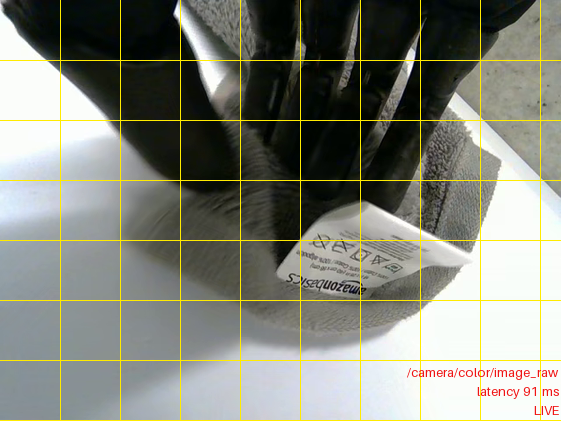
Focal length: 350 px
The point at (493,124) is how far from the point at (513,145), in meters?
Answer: 0.049
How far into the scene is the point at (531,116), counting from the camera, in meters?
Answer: 0.580
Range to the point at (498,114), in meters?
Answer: 0.611
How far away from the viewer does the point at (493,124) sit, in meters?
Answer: 0.616
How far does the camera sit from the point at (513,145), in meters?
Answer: 0.602
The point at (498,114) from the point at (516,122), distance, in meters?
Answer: 0.032
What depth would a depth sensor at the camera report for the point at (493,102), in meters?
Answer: 0.613
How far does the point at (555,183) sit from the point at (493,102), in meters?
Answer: 0.173
